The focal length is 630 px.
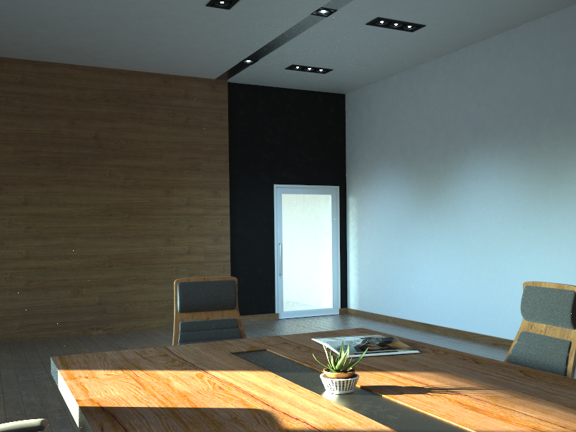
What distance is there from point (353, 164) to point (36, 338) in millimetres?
5494

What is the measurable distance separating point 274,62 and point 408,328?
4.16 metres

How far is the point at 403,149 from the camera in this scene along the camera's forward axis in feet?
30.4

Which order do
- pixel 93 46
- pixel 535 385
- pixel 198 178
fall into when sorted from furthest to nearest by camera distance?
1. pixel 198 178
2. pixel 93 46
3. pixel 535 385

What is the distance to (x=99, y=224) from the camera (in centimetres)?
889

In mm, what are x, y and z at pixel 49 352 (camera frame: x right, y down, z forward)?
(-2837, 1625, 7550)

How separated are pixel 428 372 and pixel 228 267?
7.25m

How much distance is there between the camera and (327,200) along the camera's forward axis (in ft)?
34.8

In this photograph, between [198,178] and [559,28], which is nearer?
[559,28]

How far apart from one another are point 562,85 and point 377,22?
2109 mm

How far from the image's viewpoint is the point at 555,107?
6.80m

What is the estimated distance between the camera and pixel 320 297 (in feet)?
34.5

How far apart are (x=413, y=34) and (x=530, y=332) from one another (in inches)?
204

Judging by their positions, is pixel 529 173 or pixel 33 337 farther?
pixel 33 337

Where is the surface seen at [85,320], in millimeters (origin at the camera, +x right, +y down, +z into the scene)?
(-2795, 1440, 8765)

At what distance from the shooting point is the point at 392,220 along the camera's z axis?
375 inches

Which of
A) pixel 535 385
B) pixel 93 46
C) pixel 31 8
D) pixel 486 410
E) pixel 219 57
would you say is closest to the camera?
pixel 486 410

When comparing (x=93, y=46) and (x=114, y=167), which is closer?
(x=93, y=46)

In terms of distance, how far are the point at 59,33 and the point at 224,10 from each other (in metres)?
2.12

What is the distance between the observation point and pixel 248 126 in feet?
32.8

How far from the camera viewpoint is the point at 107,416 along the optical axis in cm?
204

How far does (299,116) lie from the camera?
34.1ft

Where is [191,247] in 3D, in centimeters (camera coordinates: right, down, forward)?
(-143, 48, 945)
